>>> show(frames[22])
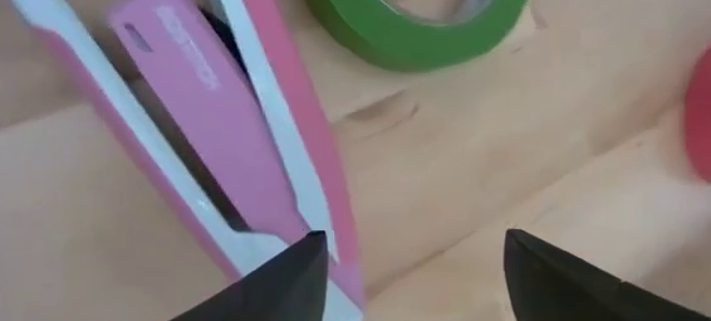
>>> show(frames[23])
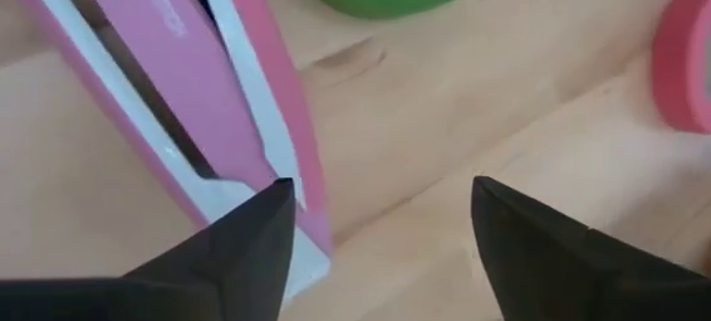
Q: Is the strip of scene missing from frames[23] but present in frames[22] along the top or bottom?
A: top
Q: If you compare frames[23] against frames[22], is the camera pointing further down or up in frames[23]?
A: down
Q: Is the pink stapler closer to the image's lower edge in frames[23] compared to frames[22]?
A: no
